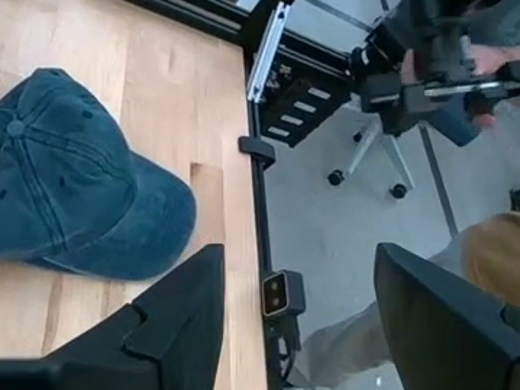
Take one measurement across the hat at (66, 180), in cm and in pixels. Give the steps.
Actual size: about 18.2 cm
Edge pixels: (57, 269), (76, 83)
Size in the image = sqrt((76 - 57)^2 + (269 - 83)^2) = 187 px
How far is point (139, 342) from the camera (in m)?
0.062
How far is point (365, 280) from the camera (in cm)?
186.8
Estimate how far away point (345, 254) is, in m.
1.883
